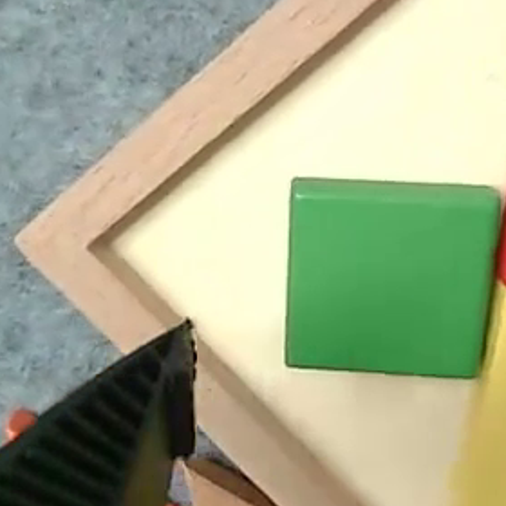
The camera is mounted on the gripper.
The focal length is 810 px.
I'd like the distance from the camera to the square wooden tray. In mm, please. Reply in plain English.
Answer: 130 millimetres, roughly.
Depth reading at the green square in mm? Reply in plain English.
Answer: 143 millimetres, roughly.
Measure the width of the green square from the image. In mm, please. Reply in plain English.
Answer: Approximately 36 millimetres.
Using depth, how far is the green square at (x=389, y=275) from the square wooden tray at (x=297, y=15) in mm? Reply in plain English.
Answer: It comes to 47 millimetres.
